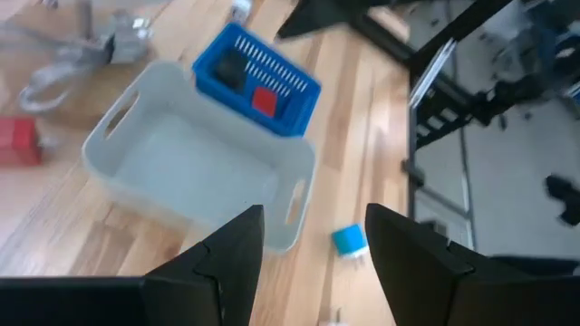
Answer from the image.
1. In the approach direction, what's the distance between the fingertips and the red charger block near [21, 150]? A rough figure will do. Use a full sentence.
The red charger block near [21, 150] lies ahead of the gripper tips, along the gripper axis, by 13 centimeters.
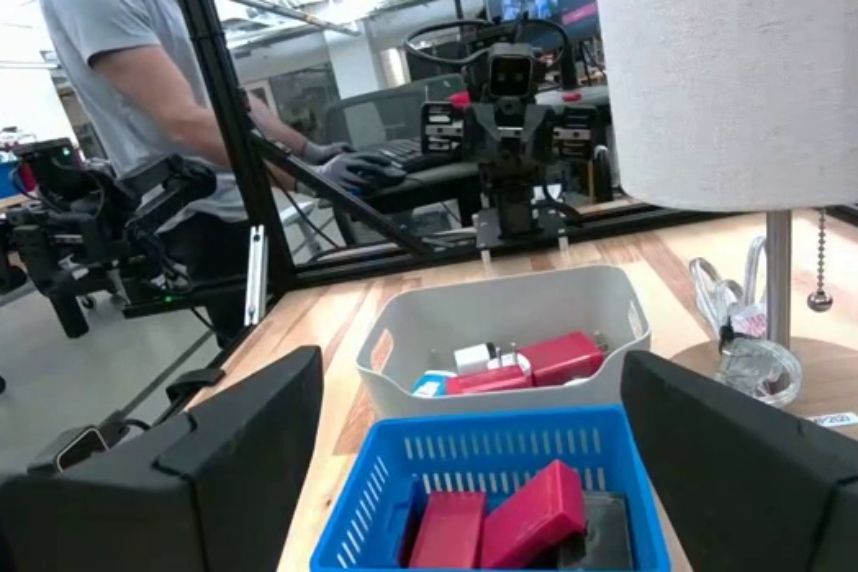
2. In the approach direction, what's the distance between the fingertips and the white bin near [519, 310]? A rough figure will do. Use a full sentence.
The white bin near [519, 310] lies ahead of the gripper tips, along the gripper axis, by 32 centimeters.
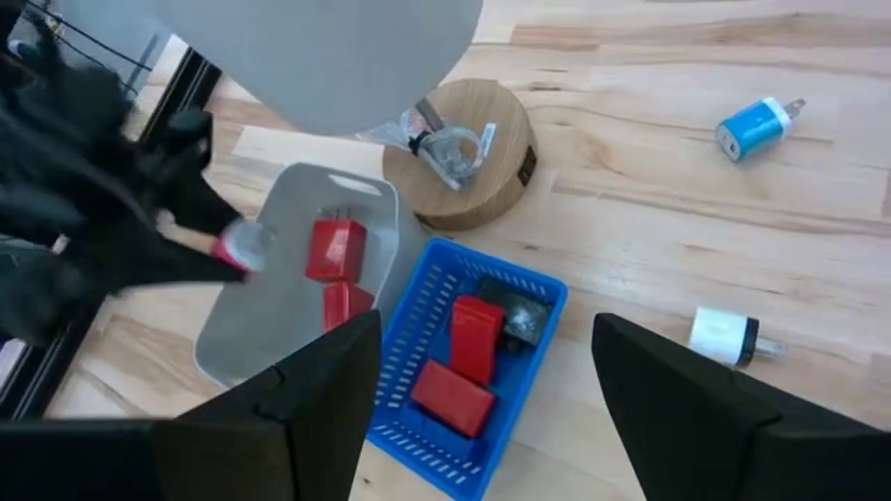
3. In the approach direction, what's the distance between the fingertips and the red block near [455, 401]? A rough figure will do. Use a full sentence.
The red block near [455, 401] lies ahead of the gripper tips, along the gripper axis, by 18 centimeters.
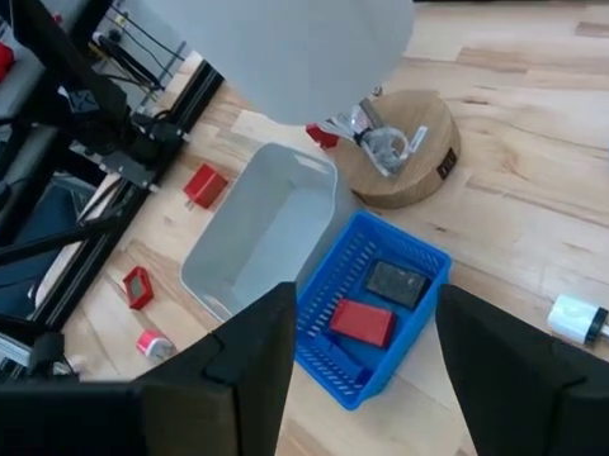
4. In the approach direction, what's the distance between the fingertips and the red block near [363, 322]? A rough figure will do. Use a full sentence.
The red block near [363, 322] lies ahead of the gripper tips, along the gripper axis, by 25 centimeters.
